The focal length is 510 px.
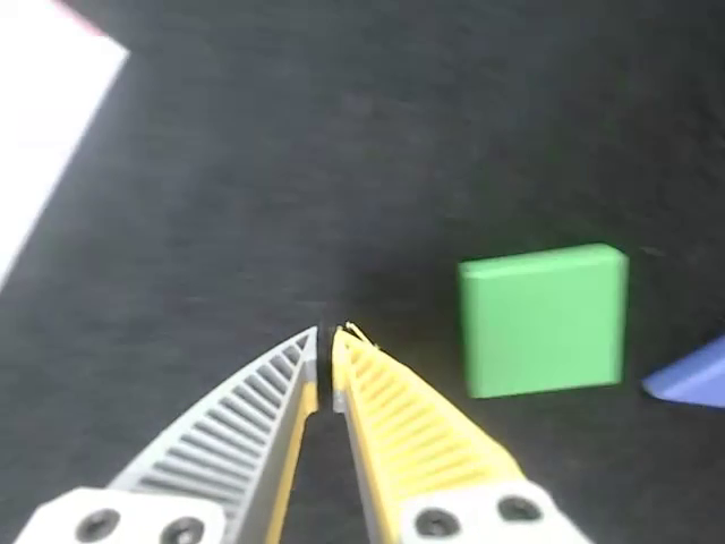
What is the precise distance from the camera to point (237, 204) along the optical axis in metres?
0.119

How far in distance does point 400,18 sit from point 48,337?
11.5cm

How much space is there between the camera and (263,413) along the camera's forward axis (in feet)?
0.314

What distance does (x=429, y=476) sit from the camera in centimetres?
8.3

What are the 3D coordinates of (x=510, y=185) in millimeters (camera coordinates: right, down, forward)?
(36, -18, 115)

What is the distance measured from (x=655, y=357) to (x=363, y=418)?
0.081m

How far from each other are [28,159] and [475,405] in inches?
4.87

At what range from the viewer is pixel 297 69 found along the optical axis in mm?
108

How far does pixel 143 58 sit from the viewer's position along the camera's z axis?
108mm

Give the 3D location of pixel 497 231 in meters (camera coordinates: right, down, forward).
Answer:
(0.034, -0.008, 0.119)

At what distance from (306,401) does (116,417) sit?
0.063 m

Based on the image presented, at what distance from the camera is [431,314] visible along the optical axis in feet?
0.419

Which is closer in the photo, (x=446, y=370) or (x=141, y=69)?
(x=141, y=69)

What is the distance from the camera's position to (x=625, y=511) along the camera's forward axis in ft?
0.491

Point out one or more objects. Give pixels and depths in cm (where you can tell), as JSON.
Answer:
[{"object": "blue triangle", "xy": [691, 375], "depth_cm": 12.5}, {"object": "green square", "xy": [544, 321]}]

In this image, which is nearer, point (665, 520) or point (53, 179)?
point (53, 179)

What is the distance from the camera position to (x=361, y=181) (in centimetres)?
11.6

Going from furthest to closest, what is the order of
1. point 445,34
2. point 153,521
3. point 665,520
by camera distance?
point 665,520
point 445,34
point 153,521
